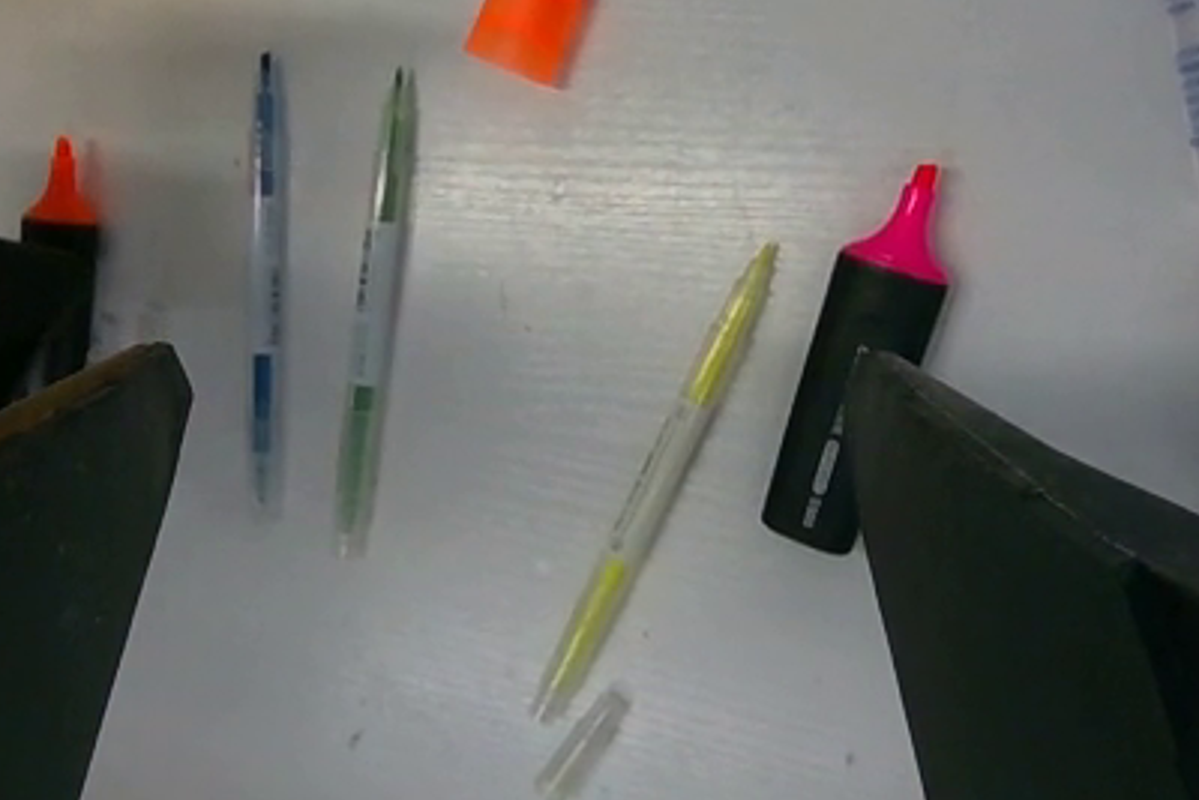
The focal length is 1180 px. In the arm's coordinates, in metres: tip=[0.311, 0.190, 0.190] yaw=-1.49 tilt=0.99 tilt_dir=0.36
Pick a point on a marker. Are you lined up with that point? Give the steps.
Marker: pixel (882, 304)
Where the gripper would land if it went straight down: (793, 337)
Error right in the picture ≈ 0.024 m
Error up in the picture ≈ 0.009 m
Picture right, in the arm's axes = (cos(yaw), sin(yaw)) = (cos(-1.49), sin(-1.49)) = (0.081, -0.997)
Picture up, in the arm's axes = (-sin(yaw), cos(yaw)) = (0.997, 0.081)
Move = error right × picture right + error up × picture up = 0.024 × (0.081, -0.997) + 0.009 × (0.997, 0.081) = (0.011, -0.023) m
Goal = tip + move = (0.311, 0.190) + (0.011, -0.023) = (0.322, 0.167) m
Distance to move = √(0.011² + (-0.023)²) = 0.025 m
Lined up (within 0.02 m)? 0.025 ≥ 0.02, so no
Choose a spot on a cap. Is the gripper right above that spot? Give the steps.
Cap: pixel (538, 4)
Where the gripper would land if it went straight down: (793, 337)
Error right in the picture ≈ -0.068 m
Error up in the picture ≈ 0.092 m
Picture right, in the arm's axes = (cos(yaw), sin(yaw)) = (cos(-1.49), sin(-1.49)) = (0.081, -0.997)
Picture up, in the arm's axes = (-sin(yaw), cos(yaw)) = (0.997, 0.081)
Move = error right × picture right + error up × picture up = -0.068 × (0.081, -0.997) + 0.092 × (0.997, 0.081) = (0.086, 0.075) m
Goal = tip + move = (0.311, 0.190) + (0.086, 0.075) = (0.397, 0.265) m
Distance to move = √(0.086² + 0.075²) = 0.114 m
Lined up (within 0.02 m)? 0.114 ≥ 0.02, so no
